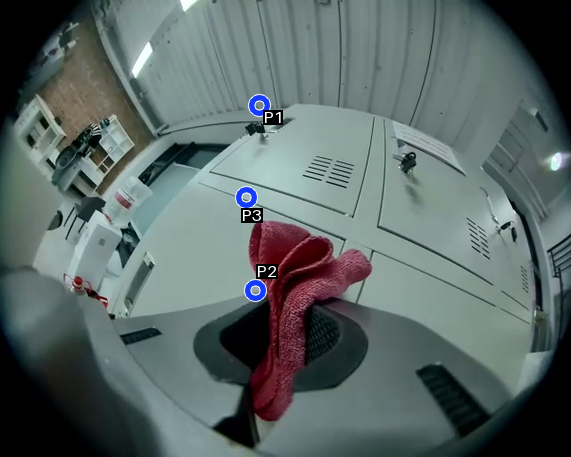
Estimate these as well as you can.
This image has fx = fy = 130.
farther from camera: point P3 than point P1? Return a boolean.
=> false
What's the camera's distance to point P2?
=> approx. 4.7 in
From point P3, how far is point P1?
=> approx. 76.7 in
